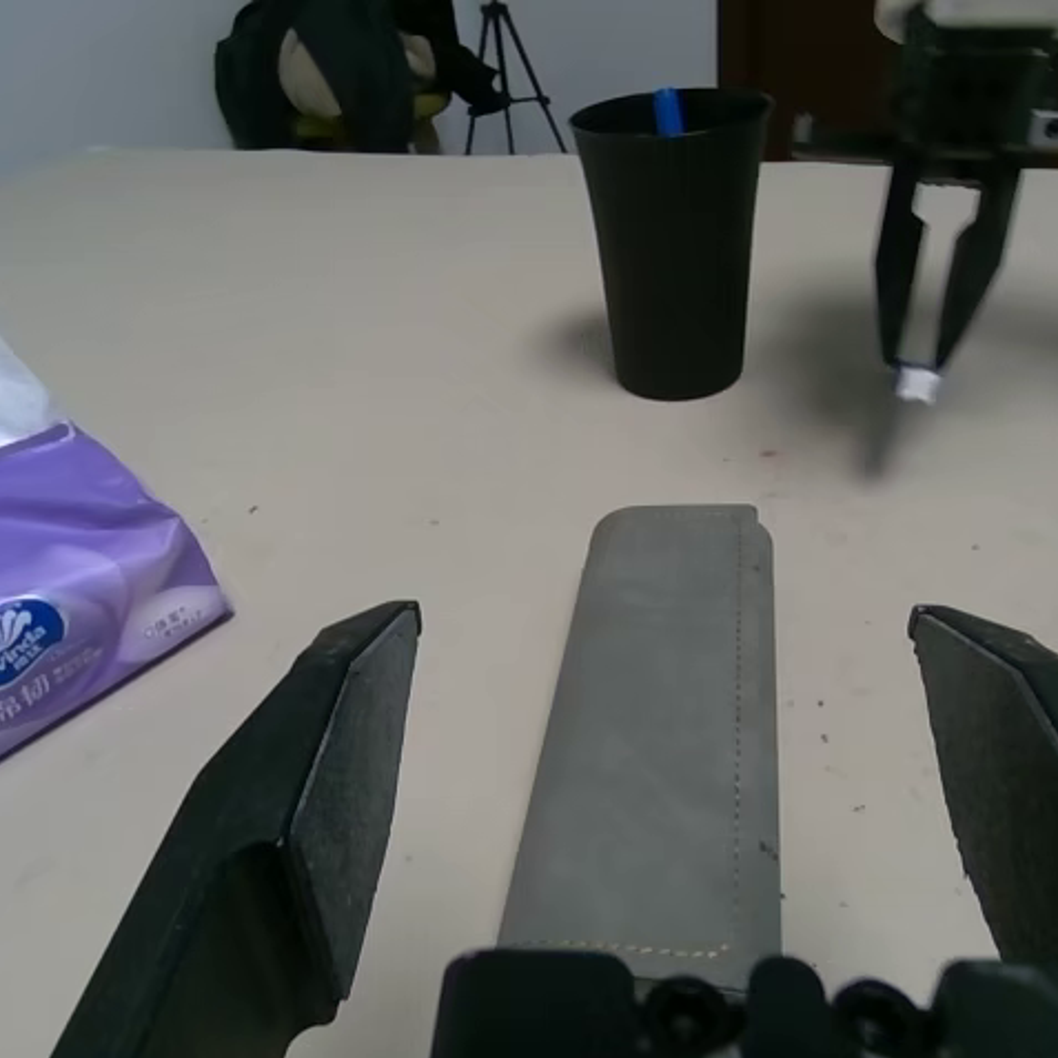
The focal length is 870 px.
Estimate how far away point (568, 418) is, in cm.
38.9
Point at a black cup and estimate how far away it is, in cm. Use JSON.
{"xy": [673, 198], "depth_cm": 32.7}
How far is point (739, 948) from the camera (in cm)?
16.9
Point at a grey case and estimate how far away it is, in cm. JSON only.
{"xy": [648, 855], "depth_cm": 18.4}
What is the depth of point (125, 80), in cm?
151.4
